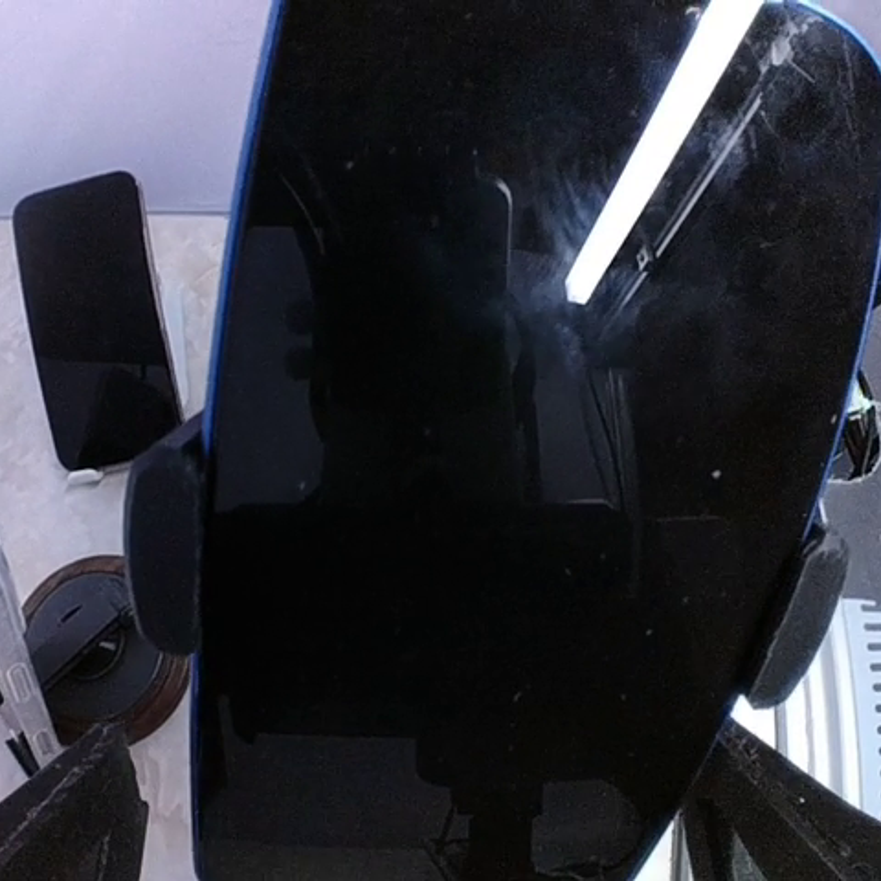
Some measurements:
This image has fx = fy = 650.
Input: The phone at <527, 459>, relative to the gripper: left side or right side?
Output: Right.
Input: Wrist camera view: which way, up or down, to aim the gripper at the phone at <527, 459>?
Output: Up.
